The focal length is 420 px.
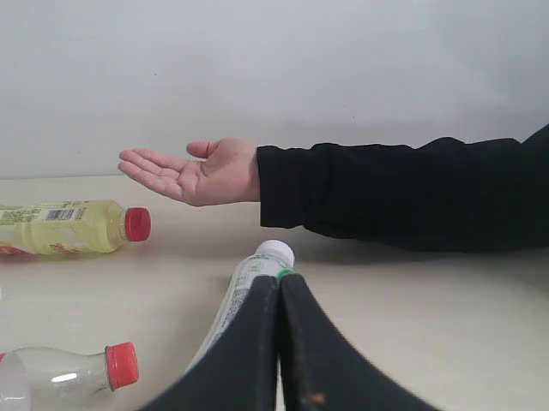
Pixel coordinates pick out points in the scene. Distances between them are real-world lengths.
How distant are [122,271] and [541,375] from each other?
0.41 meters

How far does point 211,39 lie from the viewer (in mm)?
612

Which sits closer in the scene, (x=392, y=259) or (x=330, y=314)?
(x=330, y=314)

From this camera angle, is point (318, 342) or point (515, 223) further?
point (515, 223)

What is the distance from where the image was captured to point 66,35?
61.6 centimetres

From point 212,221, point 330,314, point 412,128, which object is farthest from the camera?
point 412,128

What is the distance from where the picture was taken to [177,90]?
2.136 feet

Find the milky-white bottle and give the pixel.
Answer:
[248,287]

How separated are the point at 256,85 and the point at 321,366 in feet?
1.97

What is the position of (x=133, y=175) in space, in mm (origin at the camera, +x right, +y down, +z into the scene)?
(-144, -14, 436)

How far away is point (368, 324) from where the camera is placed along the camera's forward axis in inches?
15.24

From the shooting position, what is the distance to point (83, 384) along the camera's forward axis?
0.956 feet

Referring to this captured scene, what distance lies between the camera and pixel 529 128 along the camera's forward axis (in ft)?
2.18

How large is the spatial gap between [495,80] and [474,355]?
0.44 m

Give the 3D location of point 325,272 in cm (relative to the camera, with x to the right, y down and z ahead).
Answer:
(5.6, 9.1, 45.7)

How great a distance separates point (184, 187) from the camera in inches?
16.75

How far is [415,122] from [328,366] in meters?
0.64

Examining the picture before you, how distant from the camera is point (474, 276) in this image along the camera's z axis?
17.24 inches
